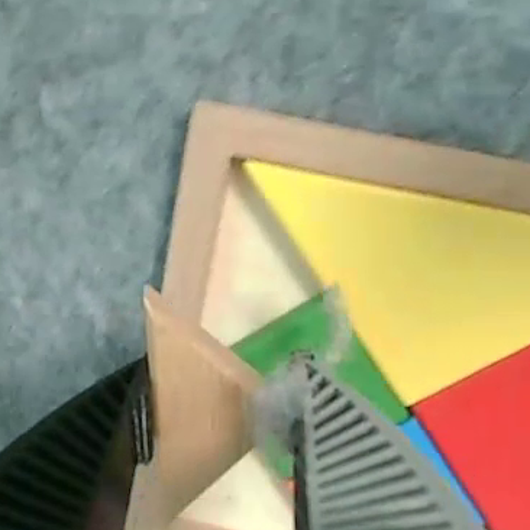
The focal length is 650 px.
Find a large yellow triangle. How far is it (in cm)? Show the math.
Position in the image: (451, 283)
Edges: (416, 402), (455, 201)
Apparent size = sqrt((455 - 416)**2 + (402 - 201)**2) = 205 px
Real size ~ 4.7 cm
Distance = focal length * real size / apparent size = 650 * 4.7 / 205 = 14.9 cm
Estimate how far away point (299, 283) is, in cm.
15.7
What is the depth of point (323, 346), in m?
0.153
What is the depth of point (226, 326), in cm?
16.4
